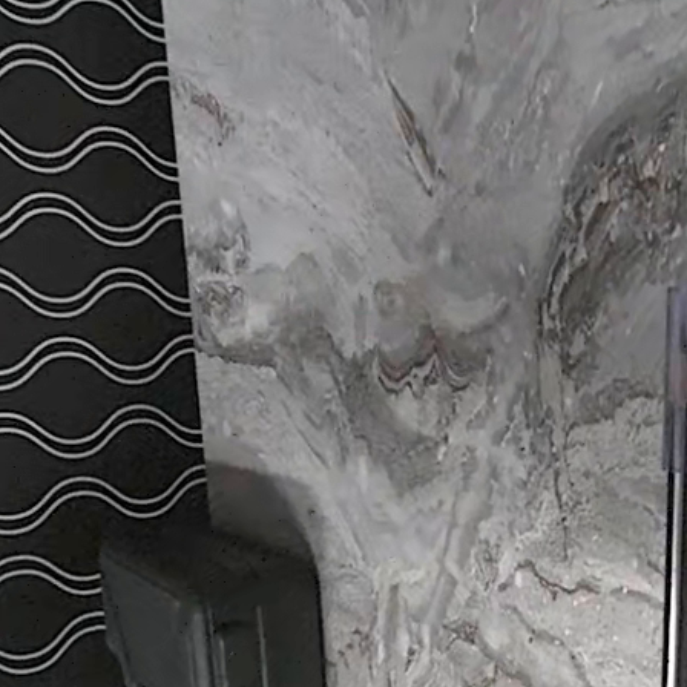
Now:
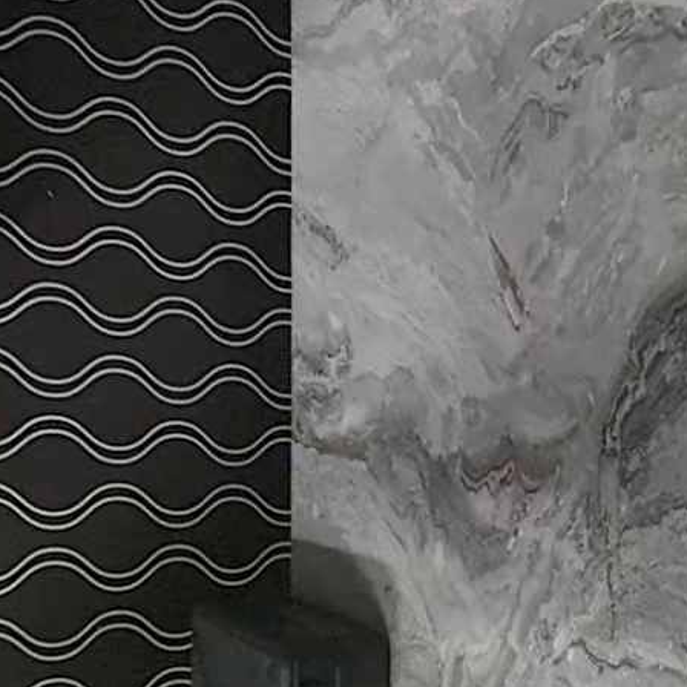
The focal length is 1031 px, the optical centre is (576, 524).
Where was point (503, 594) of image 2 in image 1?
[437, 511]
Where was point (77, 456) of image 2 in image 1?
out of view
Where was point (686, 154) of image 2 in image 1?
out of view
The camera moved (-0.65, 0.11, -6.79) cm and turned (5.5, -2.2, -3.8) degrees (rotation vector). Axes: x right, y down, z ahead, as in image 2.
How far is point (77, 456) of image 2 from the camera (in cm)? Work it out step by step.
In image 1: out of view, so can't triangulate
Depth ≈ 69.3 cm
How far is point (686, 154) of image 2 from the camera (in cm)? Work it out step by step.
In image 1: out of view, so can't triangulate
Depth ≈ 36.8 cm
